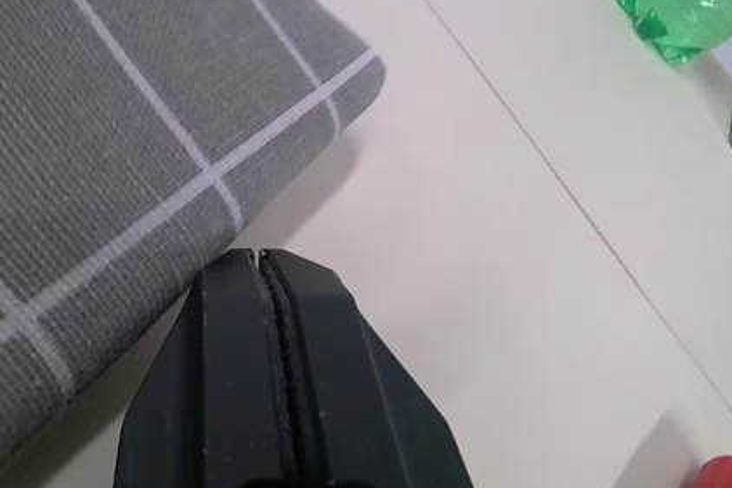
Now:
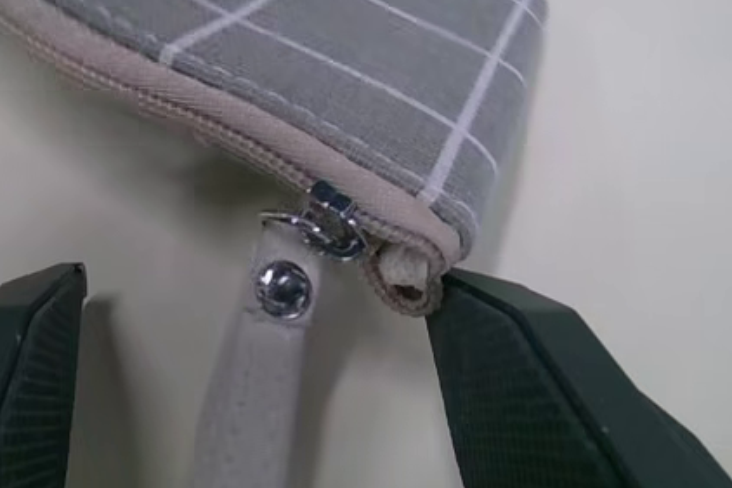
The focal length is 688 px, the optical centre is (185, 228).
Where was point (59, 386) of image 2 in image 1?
on the gripper
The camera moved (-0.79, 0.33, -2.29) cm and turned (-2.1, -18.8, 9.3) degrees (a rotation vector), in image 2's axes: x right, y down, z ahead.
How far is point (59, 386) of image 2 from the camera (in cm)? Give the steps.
Match in image 1: it moves with the camera, so can't triangulate
Depth ≈ 8.2 cm
